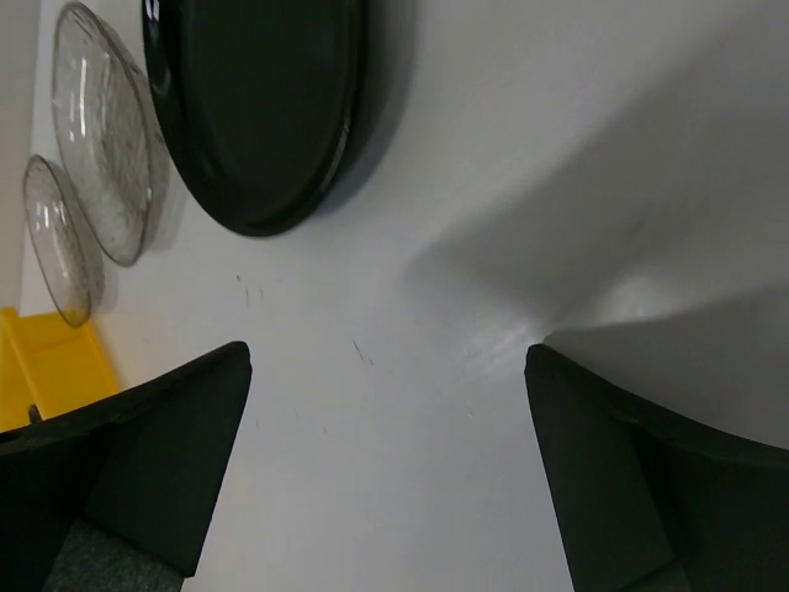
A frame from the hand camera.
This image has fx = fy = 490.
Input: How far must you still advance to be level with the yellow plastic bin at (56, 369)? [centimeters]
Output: I'd say 13.9cm.
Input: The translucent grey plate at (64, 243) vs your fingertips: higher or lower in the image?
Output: The translucent grey plate at (64, 243) is higher in the image.
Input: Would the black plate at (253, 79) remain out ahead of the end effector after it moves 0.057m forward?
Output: Yes
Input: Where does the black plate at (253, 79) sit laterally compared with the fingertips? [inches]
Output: 2.3in left, approximately.
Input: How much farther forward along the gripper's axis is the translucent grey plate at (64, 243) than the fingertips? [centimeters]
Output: The translucent grey plate at (64, 243): 24.5cm.
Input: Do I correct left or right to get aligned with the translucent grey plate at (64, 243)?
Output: The translucent grey plate at (64, 243)? left.
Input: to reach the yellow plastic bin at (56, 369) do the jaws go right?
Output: No
